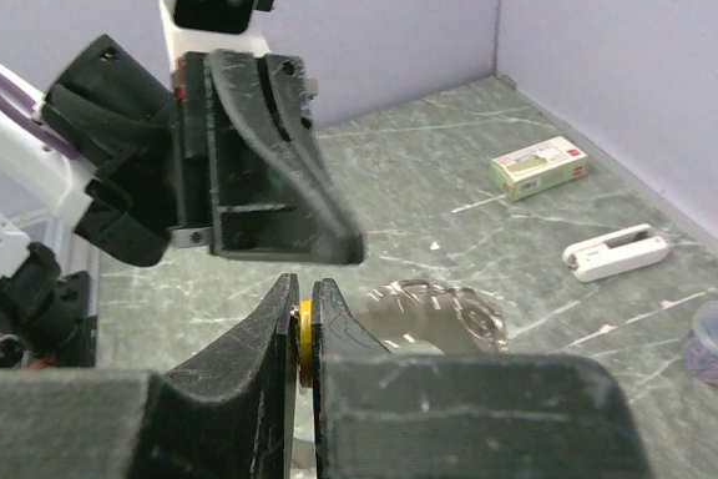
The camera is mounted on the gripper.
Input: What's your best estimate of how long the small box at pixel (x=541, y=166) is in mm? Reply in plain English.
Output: At its longest, the small box at pixel (x=541, y=166) measures roughly 119mm.
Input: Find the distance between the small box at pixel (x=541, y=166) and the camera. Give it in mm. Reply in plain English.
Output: The small box at pixel (x=541, y=166) is at a depth of 635mm.
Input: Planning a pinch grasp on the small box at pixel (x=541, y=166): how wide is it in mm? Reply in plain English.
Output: A gripper closing on the small box at pixel (x=541, y=166) needs an opening of about 61mm.
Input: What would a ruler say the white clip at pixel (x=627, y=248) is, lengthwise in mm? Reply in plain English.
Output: The span of the white clip at pixel (x=627, y=248) along its longest direction is 105mm.
